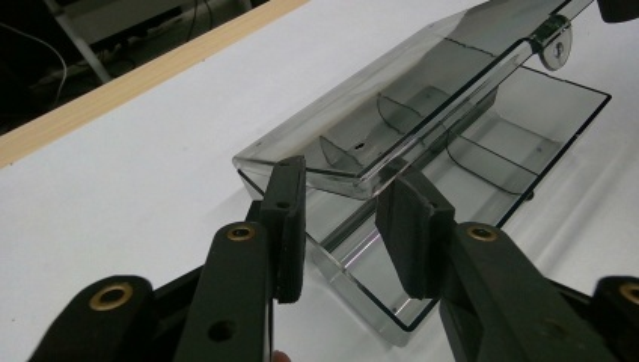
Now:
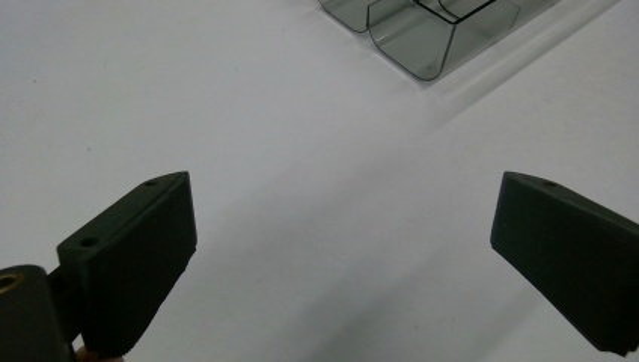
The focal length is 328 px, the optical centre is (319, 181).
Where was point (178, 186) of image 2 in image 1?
on the gripper
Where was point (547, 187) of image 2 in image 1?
on the gripper
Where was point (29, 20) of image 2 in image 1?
out of view
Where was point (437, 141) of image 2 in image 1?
out of view
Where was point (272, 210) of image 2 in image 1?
out of view
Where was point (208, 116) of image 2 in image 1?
out of view
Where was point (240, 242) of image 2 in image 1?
out of view
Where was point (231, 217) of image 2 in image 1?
out of view
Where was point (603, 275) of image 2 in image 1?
on the gripper
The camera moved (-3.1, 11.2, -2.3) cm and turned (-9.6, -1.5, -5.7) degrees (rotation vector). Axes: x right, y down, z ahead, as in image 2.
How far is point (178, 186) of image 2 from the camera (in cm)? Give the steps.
Match in image 1: it moves with the camera, so can't triangulate
Depth ≈ 8.6 cm
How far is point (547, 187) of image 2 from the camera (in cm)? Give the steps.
Match in image 1: it moves with the camera, so can't triangulate
Depth ≈ 8.2 cm
